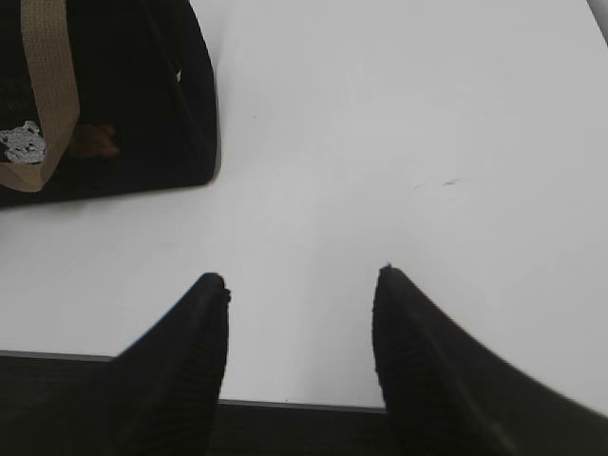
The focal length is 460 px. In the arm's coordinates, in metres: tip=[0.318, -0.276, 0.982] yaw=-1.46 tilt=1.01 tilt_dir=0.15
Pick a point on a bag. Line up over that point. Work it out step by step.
Bag: at (142, 70)
Where the gripper would land: (319, 434)
Error right in the picture ≈ -0.109 m
Error up in the picture ≈ 0.209 m
Picture right, in the arm's axes = (cos(yaw), sin(yaw)) = (cos(-1.46), sin(-1.46)) = (0.111, -0.994)
Picture up, in the arm's axes = (-sin(yaw), cos(yaw)) = (0.994, 0.111)
Move = error right × picture right + error up × picture up = -0.109 × (0.111, -0.994) + 0.209 × (0.994, 0.111) = (0.196, 0.132) m
New position = tip + move = (0.318, -0.276) + (0.196, 0.132) = (0.514, -0.144) m
Distance to move = √(0.196² + 0.132²) = 0.236 m
Lined up before moving (within 0.02 m)? 0.236 ≥ 0.02, so no
